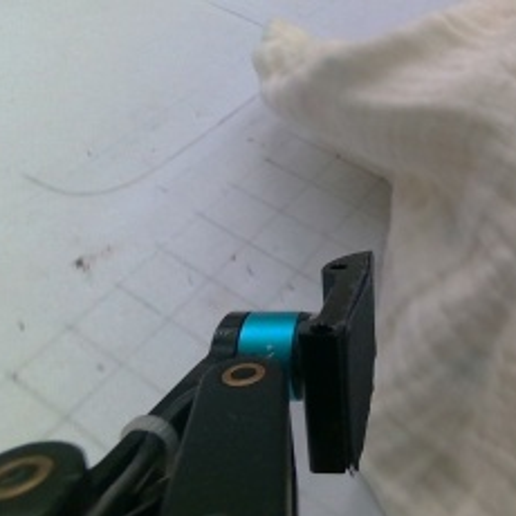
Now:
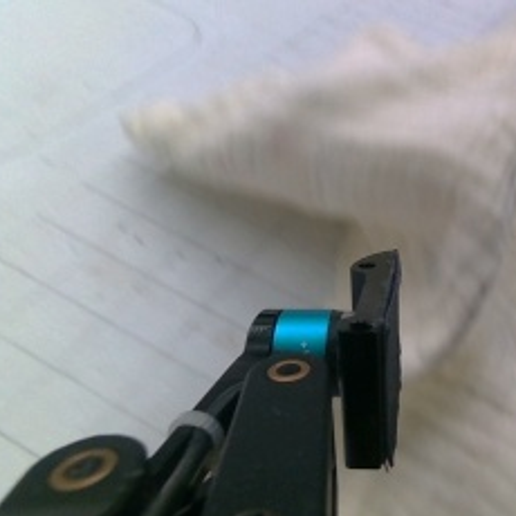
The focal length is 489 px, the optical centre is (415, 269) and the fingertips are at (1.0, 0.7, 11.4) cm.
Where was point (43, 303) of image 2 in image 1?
[165, 336]
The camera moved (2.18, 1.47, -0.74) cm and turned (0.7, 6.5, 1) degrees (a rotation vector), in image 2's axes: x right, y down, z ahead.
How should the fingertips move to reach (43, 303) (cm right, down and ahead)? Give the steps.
In image 1: (165, 336)
Lens distortion: small
With the camera's turn undone = (165, 336) rotated by (-0.7, -6.5, -1) degrees = (91, 352)
Shift in y = 352 - 303 = 49 px
Pixels from centre = 352 - 269 = 83 px
Depth = (focal length · move down - pixels from centre · move ahead) / shift = (489 · 1.47 - 83 · (-0.74)) / 49 = (718.83 - (-61.42)) / 49 = 780.25 / 49 = 15.9 cm
Right of the camera = (x - centre x) · depth / focal length = (43 - 415) · 15.9 / 489 = -12.1 cm
Down from the camera = (y - centre y) · depth / focal length = (303 - 269) · 15.9 / 489 = 1.1 cm
Offset = (right, down, depth) - fingertips = (-12.1, 1.1, 15.9) - (1.0, 0.7, 11.4) = (-13.1, 0.4, 4.5) cm
If I closed now, would that point be between the fingertips? no
